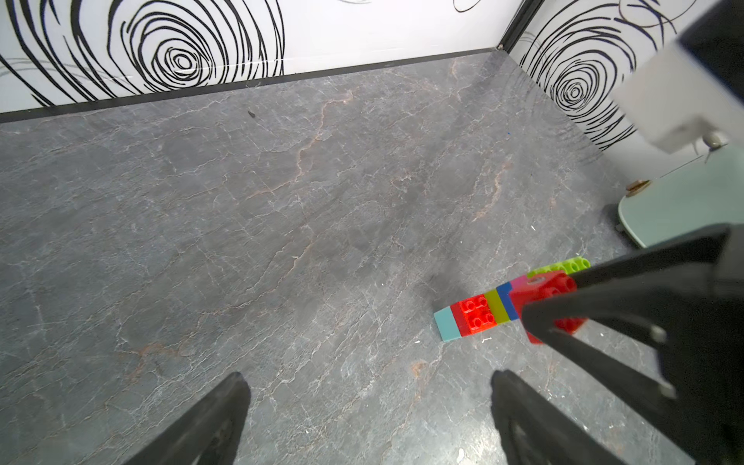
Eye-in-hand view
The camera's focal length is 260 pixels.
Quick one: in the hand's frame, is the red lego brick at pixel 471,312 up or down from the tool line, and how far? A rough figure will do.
Down: 4 in
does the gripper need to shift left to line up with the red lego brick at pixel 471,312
No
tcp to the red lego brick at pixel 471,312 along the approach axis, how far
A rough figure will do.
Approximately 5 in
